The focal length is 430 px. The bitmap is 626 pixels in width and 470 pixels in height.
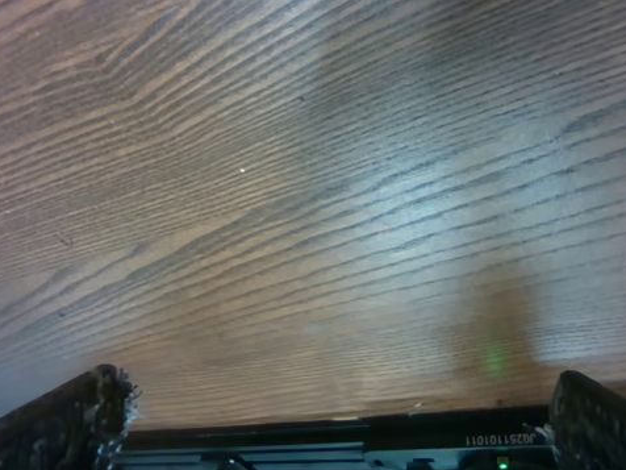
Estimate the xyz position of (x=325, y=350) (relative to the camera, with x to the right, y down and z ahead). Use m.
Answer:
(0.009, 0.077, 0.286)

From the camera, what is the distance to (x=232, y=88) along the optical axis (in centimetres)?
17.9

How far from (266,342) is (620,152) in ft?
0.758

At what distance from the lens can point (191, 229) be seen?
240 mm

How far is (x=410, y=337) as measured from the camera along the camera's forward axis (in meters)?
0.257

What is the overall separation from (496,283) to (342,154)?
10.5 centimetres

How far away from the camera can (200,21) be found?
0.165 m

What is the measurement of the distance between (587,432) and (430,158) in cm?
12.2

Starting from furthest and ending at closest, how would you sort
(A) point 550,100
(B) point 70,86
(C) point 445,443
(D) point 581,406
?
(C) point 445,443 > (B) point 70,86 > (A) point 550,100 > (D) point 581,406

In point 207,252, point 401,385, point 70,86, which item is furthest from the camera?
point 401,385

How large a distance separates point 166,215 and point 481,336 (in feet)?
0.627

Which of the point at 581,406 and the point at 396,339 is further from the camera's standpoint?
the point at 396,339

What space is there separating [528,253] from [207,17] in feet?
0.567

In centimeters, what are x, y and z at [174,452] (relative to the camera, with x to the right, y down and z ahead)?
(-13.2, 20.8, 41.9)

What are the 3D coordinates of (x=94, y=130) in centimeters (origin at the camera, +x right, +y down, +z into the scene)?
(-10.4, -5.0, 21.1)

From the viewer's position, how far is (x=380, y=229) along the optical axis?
20.9 cm

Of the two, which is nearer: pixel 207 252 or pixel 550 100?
pixel 550 100

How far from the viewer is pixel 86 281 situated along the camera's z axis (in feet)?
0.965

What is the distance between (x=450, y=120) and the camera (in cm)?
16.6

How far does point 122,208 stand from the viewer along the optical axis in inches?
9.48

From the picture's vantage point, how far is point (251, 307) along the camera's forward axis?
10.75 inches

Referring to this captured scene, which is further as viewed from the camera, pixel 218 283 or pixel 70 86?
pixel 218 283

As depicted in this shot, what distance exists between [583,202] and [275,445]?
31.2cm
